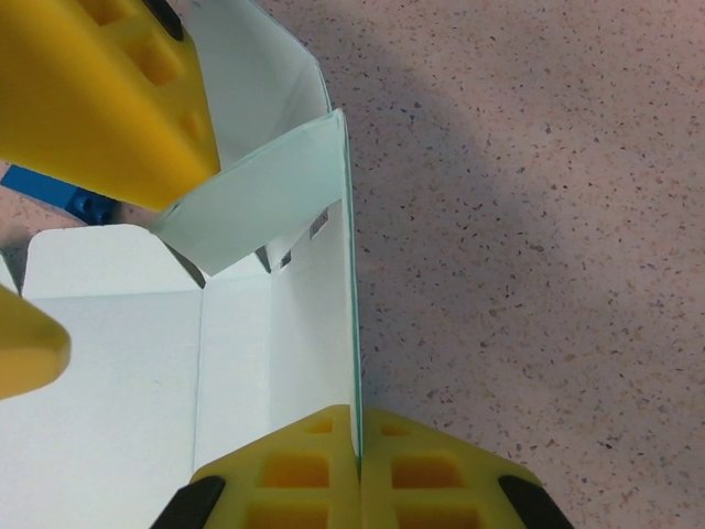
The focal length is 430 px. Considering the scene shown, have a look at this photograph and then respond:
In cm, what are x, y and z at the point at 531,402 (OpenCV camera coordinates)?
(8.8, 6.6, 21.2)

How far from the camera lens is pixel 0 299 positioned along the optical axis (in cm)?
5.4

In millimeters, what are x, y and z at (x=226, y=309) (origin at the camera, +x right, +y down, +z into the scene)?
(-66, 21, 222)

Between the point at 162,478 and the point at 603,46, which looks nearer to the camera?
the point at 162,478

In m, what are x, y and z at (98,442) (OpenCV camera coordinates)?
(-0.124, 0.084, 0.207)

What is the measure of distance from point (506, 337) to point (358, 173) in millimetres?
120

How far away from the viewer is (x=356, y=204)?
0.791 ft

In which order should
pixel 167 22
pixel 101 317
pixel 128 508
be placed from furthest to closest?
pixel 101 317
pixel 128 508
pixel 167 22

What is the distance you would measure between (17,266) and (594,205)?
0.320 m

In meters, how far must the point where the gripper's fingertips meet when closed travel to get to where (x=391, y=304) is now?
0.135

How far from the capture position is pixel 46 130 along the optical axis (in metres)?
0.091

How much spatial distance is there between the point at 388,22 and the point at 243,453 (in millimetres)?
280

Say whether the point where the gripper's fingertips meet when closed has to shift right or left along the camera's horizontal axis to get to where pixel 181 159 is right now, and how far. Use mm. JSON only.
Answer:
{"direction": "left", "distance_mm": 36}

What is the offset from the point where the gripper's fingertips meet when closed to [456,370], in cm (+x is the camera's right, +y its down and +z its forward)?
(5.0, 1.7, 12.4)

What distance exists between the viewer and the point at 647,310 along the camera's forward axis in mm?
223

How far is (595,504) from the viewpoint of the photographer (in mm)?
199

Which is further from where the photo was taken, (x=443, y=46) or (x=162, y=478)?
(x=443, y=46)

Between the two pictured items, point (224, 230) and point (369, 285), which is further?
point (369, 285)

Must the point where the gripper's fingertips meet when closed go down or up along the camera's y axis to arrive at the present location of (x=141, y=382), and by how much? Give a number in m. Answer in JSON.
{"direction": "down", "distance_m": 0.022}

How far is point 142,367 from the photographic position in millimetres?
216

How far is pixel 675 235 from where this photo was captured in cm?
23.4

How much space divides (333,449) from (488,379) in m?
0.162

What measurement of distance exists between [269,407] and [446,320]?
99 millimetres

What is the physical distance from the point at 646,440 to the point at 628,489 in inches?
0.98

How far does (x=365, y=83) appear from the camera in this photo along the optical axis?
0.860 ft

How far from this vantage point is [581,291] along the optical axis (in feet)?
0.743

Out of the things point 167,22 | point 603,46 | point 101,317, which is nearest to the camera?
point 167,22
